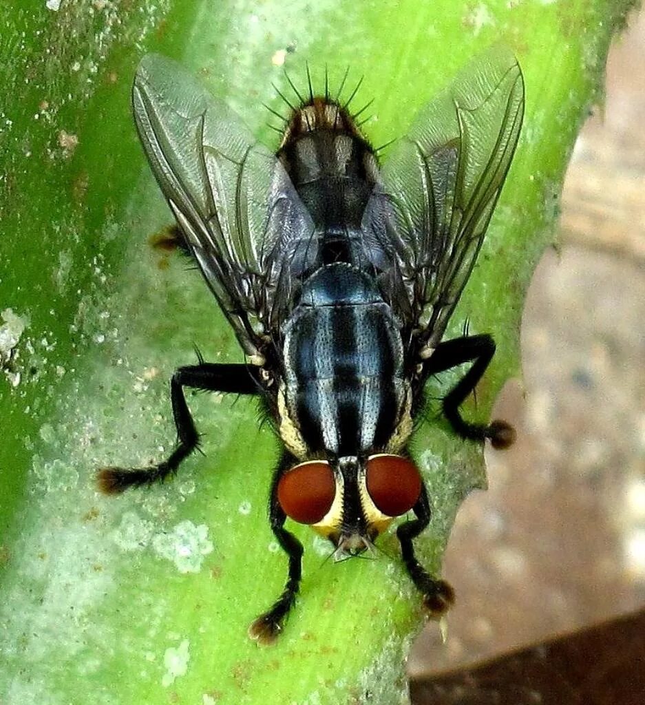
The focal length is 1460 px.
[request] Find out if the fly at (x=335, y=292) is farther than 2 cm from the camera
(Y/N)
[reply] Y
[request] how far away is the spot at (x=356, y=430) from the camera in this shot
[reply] ~4 cm
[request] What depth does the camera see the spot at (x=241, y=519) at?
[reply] ~4 cm
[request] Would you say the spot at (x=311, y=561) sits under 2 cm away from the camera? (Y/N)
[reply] N
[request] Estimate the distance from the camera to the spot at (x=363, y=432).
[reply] ~4 cm
